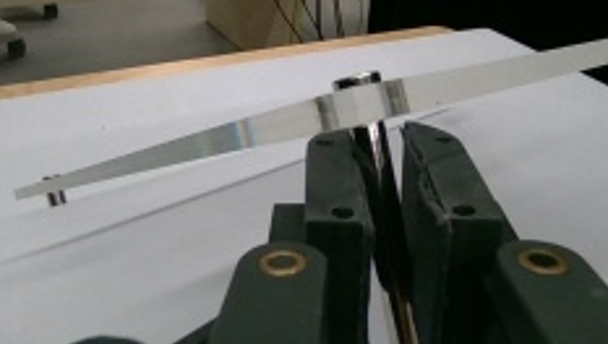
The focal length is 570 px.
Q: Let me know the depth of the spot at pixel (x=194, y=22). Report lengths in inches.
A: around 83 inches
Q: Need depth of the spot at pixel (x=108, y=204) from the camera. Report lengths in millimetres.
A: around 323 millimetres
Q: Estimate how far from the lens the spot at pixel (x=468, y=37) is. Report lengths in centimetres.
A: around 62 centimetres
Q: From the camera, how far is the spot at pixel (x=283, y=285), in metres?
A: around 0.07 metres
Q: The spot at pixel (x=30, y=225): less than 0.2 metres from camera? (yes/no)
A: no
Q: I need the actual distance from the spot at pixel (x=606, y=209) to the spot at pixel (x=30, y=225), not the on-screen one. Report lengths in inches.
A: around 14 inches
